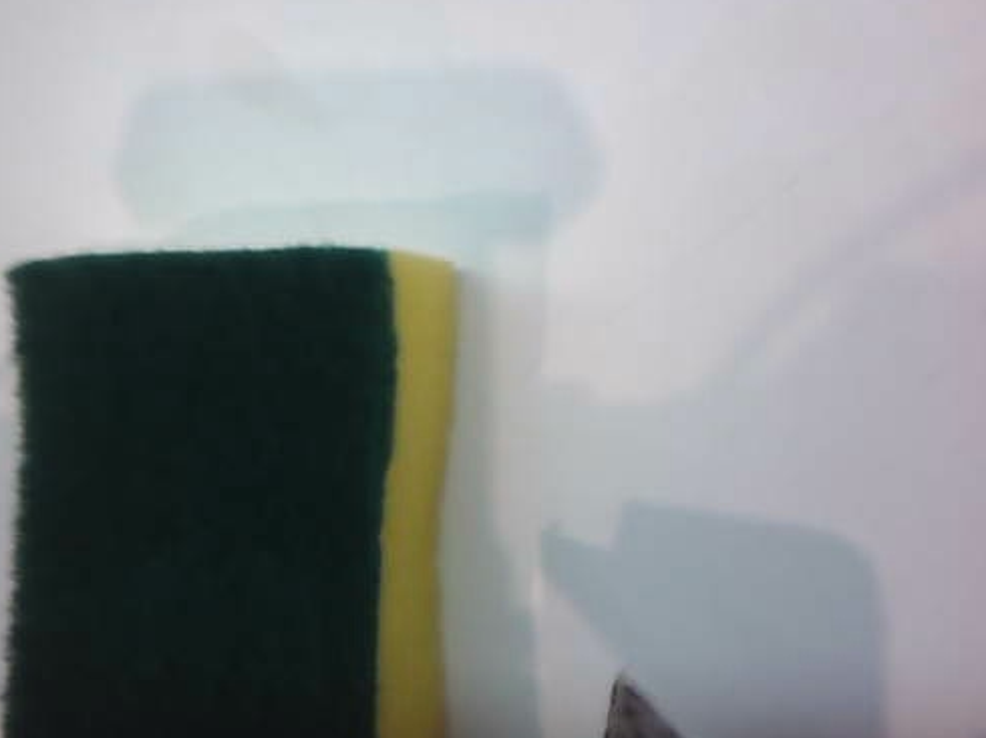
What's the approach distance from the fingertips to the sponge at (208, 533)? 4.6 centimeters
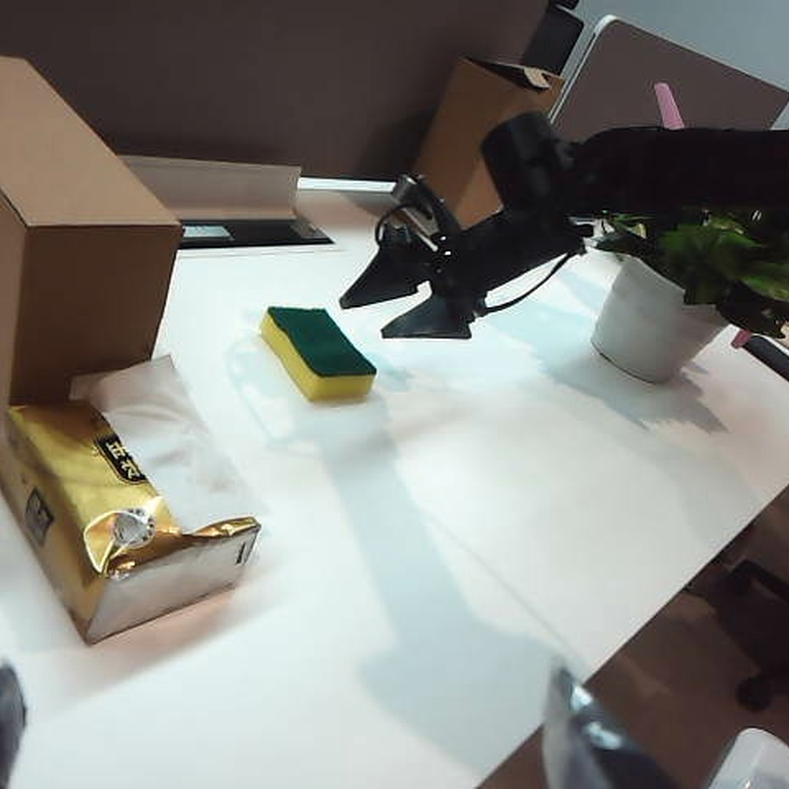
What's the approach distance from the fingertips to the tissue pack at (119, 516)? 25.3 centimeters
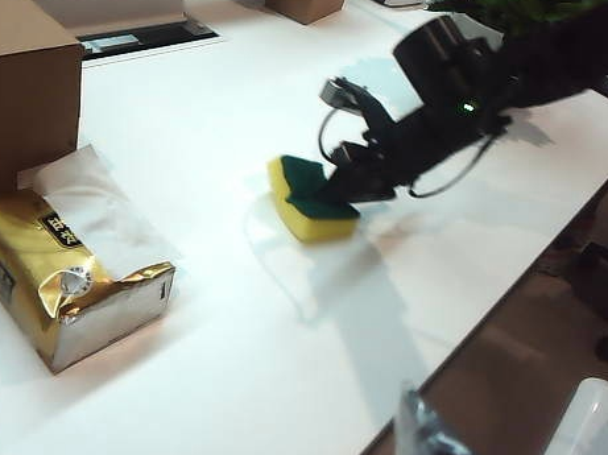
What's the approach distance from the fingertips to the tissue pack at (67, 276)? 26.4 centimeters
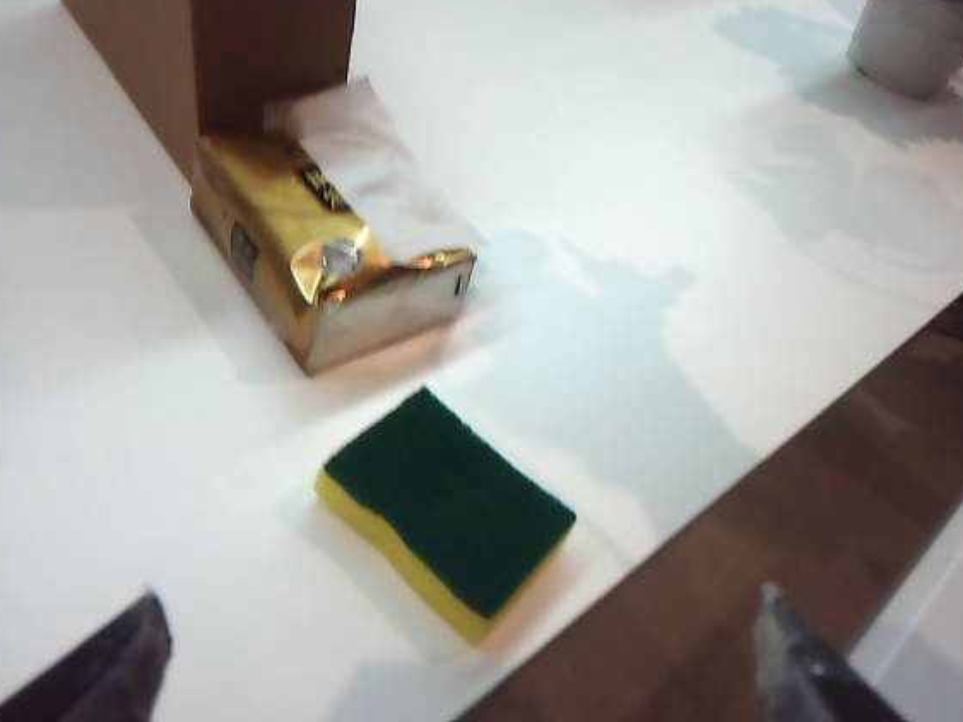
What's the approach distance from the fingertips to the tissue pack at (324, 243)? 29.4 centimeters
